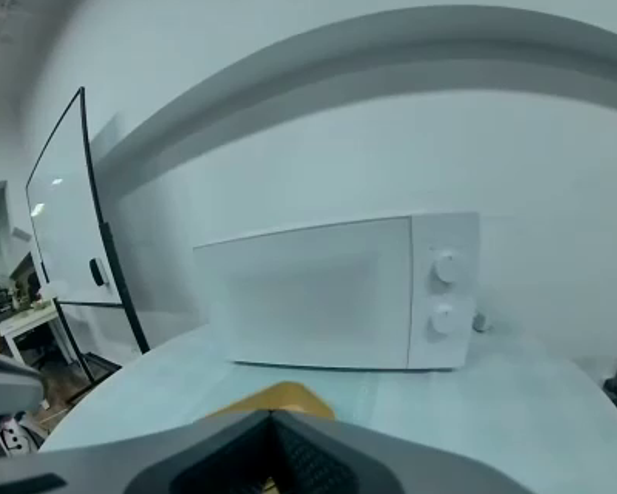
Along the viewing direction, how far away is the spot at pixel <221, 104> (centimeters)? A rough figure will do. Digits only.
Answer: 76
Along the viewing direction, how far away is the spot at pixel <90, 320> (centimeters)? A rough figure will do. Digits only.
Answer: 147
Along the viewing direction, how far away is the yellow container located at <276, 402> (centimeters)? A rough figure will do. Digits only.
Answer: 28
